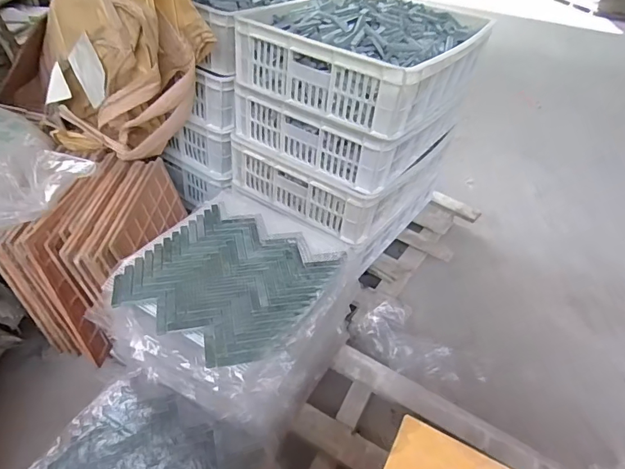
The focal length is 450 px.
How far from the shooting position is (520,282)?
136.3 cm

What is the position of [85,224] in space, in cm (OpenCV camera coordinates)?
(-45.6, -2.0, 89.9)

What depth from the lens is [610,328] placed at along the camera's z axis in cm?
130.0

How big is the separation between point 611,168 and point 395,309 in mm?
1633

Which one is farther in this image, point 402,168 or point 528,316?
point 528,316

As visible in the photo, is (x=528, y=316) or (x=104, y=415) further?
(x=528, y=316)

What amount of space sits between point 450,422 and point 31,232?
0.899 metres

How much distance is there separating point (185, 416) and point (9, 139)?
677 mm

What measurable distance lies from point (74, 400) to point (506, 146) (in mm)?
1817

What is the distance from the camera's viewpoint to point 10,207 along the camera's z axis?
2.706 ft

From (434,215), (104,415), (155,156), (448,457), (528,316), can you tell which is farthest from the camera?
(434,215)

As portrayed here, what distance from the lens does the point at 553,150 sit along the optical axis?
205.7cm

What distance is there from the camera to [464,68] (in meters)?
1.016

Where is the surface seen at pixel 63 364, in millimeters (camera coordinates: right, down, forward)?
(-564, 295, 1014)

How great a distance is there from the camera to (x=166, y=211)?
1108 mm

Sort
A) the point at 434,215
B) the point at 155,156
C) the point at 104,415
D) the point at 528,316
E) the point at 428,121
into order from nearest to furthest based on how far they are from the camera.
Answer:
the point at 104,415 < the point at 428,121 < the point at 155,156 < the point at 528,316 < the point at 434,215

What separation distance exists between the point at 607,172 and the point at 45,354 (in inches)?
91.18

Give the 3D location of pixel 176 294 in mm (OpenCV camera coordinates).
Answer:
(-214, 94, 705)

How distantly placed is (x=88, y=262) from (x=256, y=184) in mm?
459

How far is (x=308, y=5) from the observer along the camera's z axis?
1003 millimetres

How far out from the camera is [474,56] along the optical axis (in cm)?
104.3

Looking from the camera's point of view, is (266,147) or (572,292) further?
(572,292)

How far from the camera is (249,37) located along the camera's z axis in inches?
35.00
